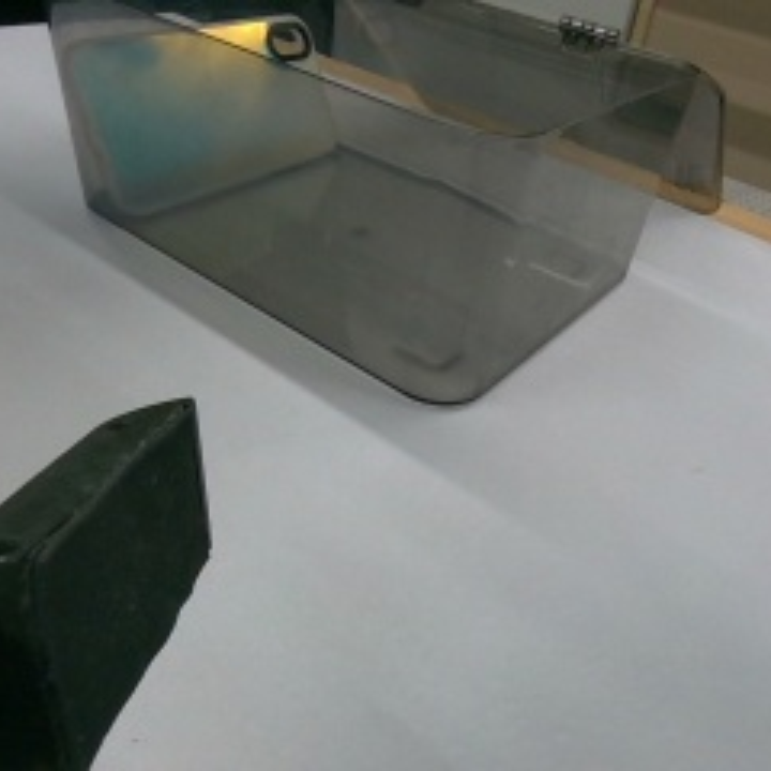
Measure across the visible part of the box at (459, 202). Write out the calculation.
Actual size ≈ 34.0 cm
Edges: (88, 202), (717, 202)
Size in the image = 717 − 88 = 629 px
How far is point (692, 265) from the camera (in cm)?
36.6
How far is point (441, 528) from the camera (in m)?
0.207
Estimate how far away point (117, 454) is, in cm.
7.5
